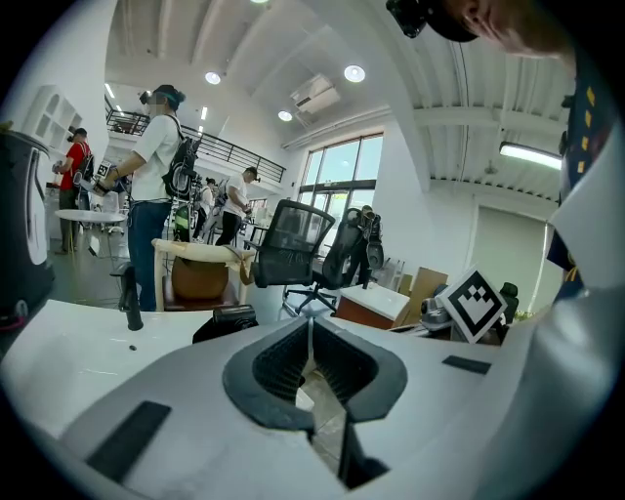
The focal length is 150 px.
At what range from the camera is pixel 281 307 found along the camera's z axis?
1.486 m

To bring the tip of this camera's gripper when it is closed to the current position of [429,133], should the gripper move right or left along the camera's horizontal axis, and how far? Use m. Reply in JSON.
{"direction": "right", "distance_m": 1.721}

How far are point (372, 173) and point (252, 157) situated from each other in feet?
15.496

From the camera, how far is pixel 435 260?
2.533 m

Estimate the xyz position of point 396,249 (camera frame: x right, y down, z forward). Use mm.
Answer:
(1991, 69, 3099)

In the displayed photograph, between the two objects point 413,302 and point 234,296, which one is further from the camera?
point 413,302

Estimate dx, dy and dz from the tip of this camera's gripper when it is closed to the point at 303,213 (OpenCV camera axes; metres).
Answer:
(-0.054, -0.272, 0.842)

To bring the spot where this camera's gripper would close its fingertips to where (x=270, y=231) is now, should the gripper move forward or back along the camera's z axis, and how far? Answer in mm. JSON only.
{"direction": "forward", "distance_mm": 818}

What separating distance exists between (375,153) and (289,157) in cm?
410.5

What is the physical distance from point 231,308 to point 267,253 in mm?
611

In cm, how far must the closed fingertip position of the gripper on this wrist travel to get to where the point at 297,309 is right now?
144.5

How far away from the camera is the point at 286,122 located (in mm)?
5239

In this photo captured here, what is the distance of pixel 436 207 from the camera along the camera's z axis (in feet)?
8.425

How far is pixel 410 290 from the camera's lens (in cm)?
277.3

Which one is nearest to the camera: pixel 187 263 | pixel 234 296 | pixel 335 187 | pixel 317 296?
pixel 187 263

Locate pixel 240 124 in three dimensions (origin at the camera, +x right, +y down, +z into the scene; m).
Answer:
(-2.736, -4.822, 4.500)

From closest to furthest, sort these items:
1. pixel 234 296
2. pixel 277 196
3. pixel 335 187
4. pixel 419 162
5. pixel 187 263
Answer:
pixel 187 263
pixel 234 296
pixel 419 162
pixel 335 187
pixel 277 196

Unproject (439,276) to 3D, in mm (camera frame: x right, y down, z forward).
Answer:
(2649, 621, 2409)

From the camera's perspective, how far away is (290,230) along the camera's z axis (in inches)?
39.01

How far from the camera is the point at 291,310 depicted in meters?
1.436

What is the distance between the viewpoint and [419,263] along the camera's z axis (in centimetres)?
274.5

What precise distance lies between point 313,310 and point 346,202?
3725 millimetres

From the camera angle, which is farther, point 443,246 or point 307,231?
point 443,246

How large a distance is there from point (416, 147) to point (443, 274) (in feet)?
8.033

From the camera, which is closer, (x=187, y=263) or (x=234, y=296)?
(x=187, y=263)

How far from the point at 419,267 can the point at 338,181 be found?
11.900ft

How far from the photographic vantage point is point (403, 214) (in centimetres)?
305.3
